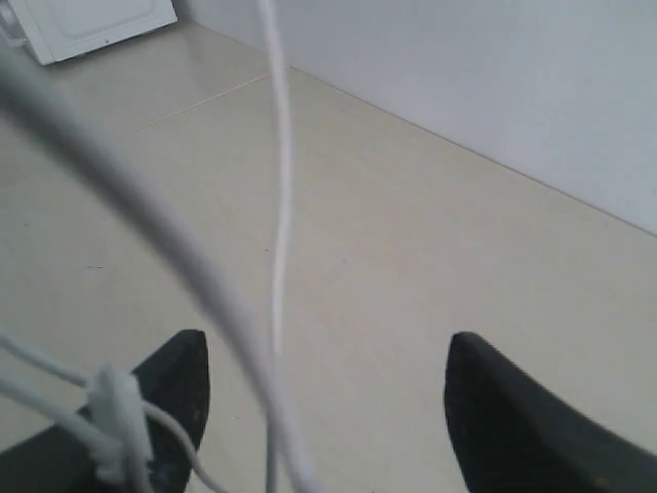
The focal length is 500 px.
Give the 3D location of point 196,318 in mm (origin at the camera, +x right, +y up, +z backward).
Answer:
(-120, -85, -468)

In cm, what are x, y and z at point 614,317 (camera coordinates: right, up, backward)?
(23.1, -7.4, -41.1)

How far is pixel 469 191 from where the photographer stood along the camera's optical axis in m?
0.554

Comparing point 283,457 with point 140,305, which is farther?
point 140,305

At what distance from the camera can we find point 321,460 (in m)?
0.355

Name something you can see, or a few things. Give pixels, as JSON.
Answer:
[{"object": "white earphone cable", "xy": [284, 181]}]

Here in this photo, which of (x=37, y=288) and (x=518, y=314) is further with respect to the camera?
(x=37, y=288)

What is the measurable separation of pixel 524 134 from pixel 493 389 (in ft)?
1.622

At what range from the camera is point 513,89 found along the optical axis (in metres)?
0.519

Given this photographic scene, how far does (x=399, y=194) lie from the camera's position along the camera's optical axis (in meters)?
0.568

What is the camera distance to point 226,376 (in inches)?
16.38

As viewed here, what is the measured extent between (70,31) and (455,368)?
1117 mm

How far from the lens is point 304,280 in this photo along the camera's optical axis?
1.596 feet

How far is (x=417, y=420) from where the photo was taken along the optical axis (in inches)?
14.47

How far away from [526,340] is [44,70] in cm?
96.8

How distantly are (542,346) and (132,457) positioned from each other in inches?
15.10

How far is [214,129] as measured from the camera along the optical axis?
2.407ft

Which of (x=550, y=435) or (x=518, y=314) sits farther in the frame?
(x=518, y=314)
